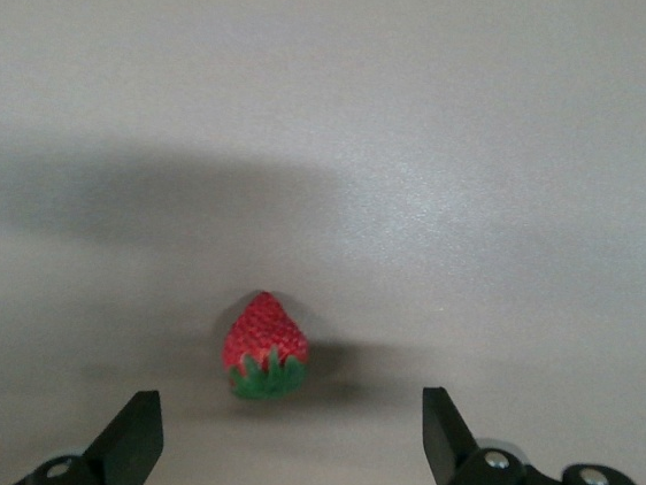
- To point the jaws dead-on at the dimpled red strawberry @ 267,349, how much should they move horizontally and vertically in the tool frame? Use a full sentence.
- For the TCP to aim directly at the dimpled red strawberry @ 267,349, the required in-plane correction is 0.9 cm left and 2.0 cm up.
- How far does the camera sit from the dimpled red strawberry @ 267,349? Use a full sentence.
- In camera coordinates, the dimpled red strawberry @ 267,349 has a depth of 15.7 cm.
